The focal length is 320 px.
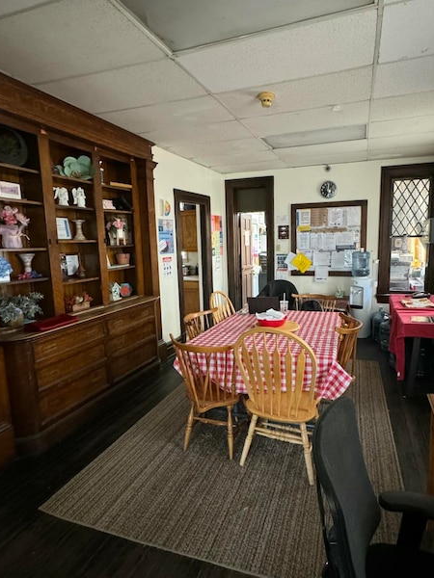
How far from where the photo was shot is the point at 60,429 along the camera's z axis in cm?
256

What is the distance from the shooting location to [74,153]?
3133 millimetres

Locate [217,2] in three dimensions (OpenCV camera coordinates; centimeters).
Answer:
(1, -127, 144)

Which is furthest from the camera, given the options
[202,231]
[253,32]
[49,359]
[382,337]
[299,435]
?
[202,231]

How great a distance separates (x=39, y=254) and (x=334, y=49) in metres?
2.52

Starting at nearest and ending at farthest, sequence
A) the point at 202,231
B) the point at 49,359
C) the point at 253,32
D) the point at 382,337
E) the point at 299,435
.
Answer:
the point at 253,32
the point at 299,435
the point at 49,359
the point at 382,337
the point at 202,231

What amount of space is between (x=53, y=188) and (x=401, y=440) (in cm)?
329

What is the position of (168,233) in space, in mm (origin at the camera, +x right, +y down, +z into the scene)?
(-567, -680, 4048)

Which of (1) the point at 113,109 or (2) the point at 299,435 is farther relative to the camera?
(1) the point at 113,109

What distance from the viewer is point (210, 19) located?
155 cm

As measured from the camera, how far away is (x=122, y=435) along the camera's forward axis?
2538 millimetres

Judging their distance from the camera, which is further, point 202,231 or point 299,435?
point 202,231

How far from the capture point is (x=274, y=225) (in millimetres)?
4956

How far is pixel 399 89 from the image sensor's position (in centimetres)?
219

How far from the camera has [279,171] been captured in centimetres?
484

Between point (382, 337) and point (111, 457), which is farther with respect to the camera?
point (382, 337)

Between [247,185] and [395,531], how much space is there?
181 inches

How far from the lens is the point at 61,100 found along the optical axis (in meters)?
2.62

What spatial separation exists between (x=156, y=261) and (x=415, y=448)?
2968 millimetres

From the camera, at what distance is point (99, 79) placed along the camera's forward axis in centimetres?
221

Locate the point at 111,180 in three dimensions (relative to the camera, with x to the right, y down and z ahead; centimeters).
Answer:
(-109, -115, 358)

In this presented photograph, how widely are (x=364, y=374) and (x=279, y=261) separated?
224 cm

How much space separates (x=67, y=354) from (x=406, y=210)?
441 cm
